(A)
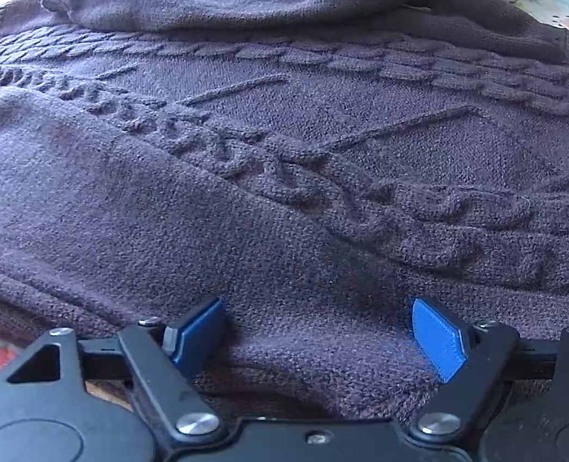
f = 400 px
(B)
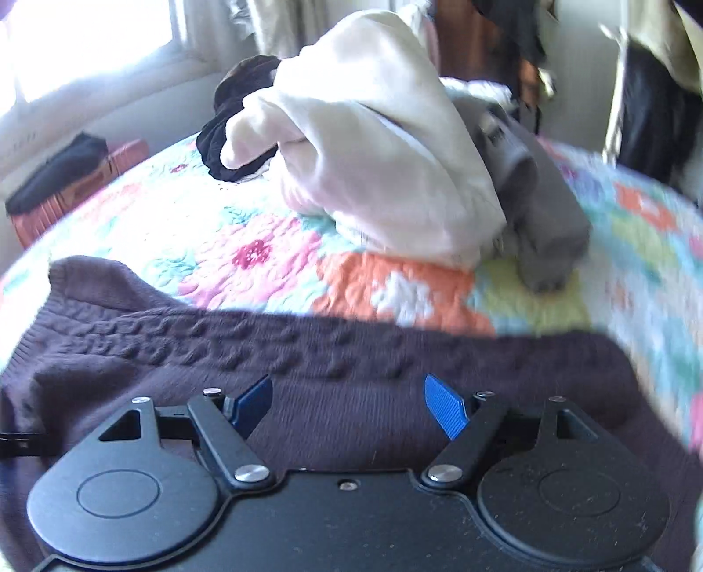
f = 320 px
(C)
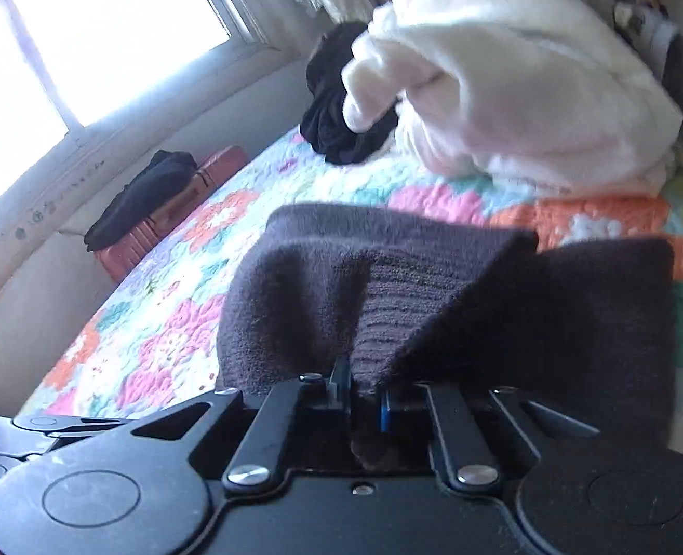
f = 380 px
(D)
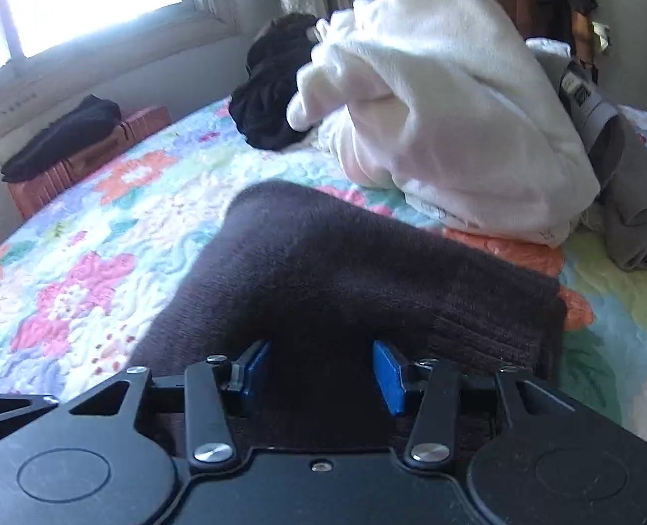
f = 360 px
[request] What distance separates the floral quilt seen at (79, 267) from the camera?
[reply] 383 millimeters
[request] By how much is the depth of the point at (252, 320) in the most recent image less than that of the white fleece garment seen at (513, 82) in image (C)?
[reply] 27 millimeters
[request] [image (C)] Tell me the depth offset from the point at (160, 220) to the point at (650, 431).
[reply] -660 millimeters
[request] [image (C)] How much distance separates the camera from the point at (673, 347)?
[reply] 137 millimeters
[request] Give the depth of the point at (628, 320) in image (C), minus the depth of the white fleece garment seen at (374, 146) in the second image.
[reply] -51 millimeters
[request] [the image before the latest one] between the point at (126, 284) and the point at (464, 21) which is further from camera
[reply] The point at (126, 284)
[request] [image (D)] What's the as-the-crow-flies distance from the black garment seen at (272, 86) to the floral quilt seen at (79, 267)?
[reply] 430 millimeters
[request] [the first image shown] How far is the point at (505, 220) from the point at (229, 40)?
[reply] 223 millimeters
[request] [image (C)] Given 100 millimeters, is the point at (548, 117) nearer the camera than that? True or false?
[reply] False
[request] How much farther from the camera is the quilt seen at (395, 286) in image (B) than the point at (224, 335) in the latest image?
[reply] 139 millimeters
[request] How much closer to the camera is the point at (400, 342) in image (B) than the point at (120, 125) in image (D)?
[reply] 524 millimeters
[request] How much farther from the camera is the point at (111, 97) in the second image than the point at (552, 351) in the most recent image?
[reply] 555 millimeters
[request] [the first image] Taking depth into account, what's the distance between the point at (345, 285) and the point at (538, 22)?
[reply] 283 millimeters
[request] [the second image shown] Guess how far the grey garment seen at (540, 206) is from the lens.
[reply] 283 millimeters
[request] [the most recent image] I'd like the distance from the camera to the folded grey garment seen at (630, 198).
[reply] 242 millimeters
